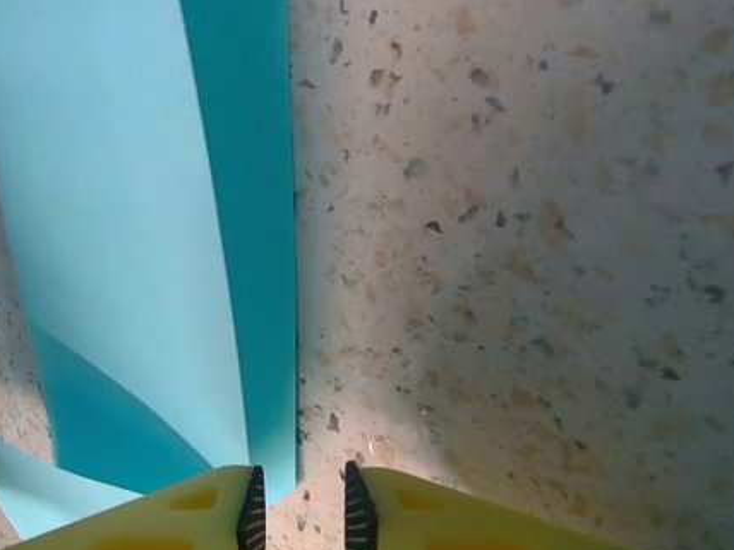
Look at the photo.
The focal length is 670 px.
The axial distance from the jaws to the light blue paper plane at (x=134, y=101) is 6 cm.
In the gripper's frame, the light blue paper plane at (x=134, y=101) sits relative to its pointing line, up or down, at 4 cm up.
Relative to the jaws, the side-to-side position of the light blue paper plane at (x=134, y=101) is 3 cm to the left.
